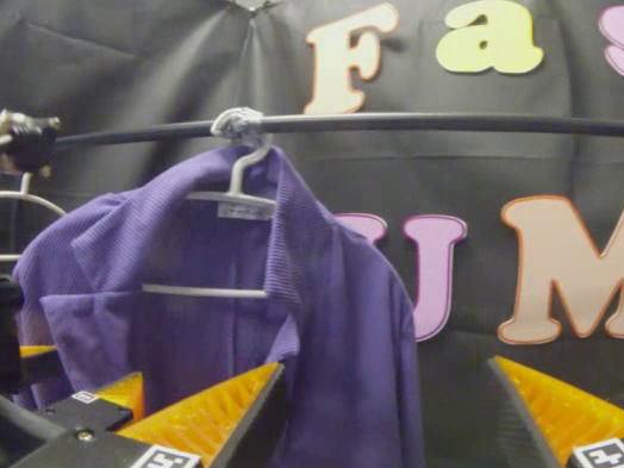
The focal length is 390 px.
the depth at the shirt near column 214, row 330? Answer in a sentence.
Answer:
I'd say 32.1cm.
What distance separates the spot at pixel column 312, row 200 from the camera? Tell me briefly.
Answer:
Depth: 32.8cm.
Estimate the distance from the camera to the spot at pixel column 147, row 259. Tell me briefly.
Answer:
About 25.9cm.
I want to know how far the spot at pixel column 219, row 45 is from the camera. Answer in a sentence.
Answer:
Its depth is about 100.8cm.
